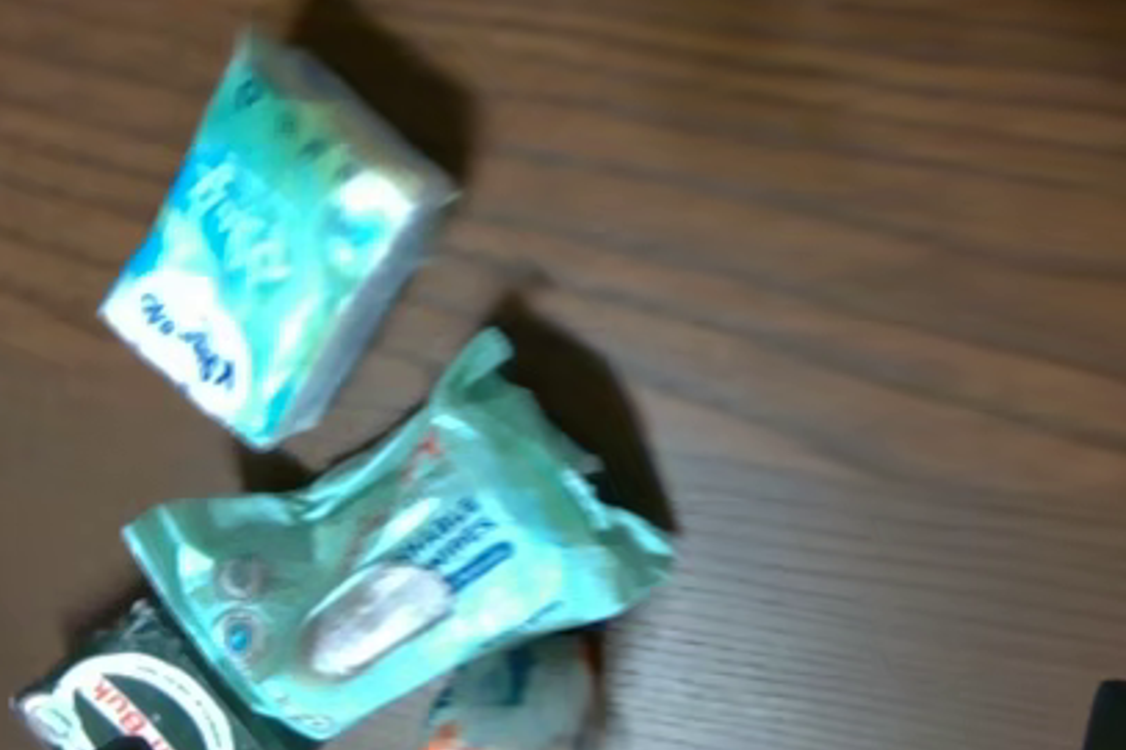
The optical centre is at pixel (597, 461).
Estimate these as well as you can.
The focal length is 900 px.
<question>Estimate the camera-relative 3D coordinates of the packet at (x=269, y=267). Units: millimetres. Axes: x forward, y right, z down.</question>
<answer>(184, -68, -40)</answer>
